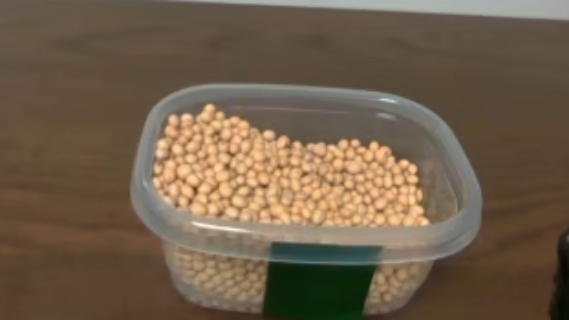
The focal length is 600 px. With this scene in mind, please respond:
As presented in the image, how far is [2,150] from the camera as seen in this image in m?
0.381

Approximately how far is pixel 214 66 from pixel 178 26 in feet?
0.275

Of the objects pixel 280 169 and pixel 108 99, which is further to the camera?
pixel 108 99

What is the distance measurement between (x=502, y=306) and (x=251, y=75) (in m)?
0.261

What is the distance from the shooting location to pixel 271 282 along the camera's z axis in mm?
276

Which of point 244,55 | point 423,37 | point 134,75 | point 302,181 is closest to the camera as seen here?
point 302,181

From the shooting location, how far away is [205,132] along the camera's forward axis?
0.307 metres

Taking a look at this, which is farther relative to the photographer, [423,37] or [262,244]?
[423,37]

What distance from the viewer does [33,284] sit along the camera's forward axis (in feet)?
0.987

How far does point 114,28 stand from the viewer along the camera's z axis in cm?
53.5

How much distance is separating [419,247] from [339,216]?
0.047 meters

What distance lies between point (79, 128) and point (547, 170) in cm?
32.8

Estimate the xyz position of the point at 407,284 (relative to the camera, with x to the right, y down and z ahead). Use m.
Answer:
(0.055, 0.056, 0.284)

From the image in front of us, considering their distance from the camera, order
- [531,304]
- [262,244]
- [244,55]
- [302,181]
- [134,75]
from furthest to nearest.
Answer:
[244,55] > [134,75] > [531,304] > [302,181] > [262,244]

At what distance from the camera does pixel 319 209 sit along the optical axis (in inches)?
11.43

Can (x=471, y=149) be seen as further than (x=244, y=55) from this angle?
No

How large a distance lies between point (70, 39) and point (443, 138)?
13.72 inches

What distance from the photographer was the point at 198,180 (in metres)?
0.276

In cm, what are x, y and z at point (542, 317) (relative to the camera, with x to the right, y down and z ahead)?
(13.2, 8.0, 32.4)

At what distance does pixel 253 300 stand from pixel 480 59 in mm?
370

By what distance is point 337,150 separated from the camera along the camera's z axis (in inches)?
13.13

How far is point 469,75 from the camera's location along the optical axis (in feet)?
1.738

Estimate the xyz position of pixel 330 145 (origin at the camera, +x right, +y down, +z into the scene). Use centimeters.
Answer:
(2.5, -0.9, 33.7)
